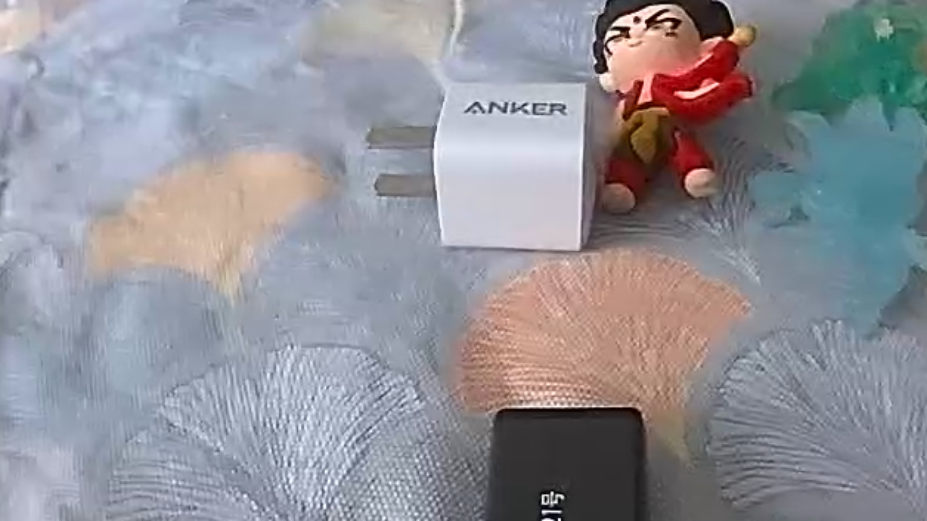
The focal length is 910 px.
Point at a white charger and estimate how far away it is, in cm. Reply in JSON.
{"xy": [518, 161], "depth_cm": 16.0}
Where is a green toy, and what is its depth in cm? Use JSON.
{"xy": [876, 74], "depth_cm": 19.5}
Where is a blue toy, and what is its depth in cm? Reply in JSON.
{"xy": [855, 197], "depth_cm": 16.3}
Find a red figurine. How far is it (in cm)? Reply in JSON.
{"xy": [667, 89], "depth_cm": 18.1}
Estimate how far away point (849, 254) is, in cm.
16.9
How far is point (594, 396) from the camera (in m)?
0.15
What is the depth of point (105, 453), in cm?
14.9
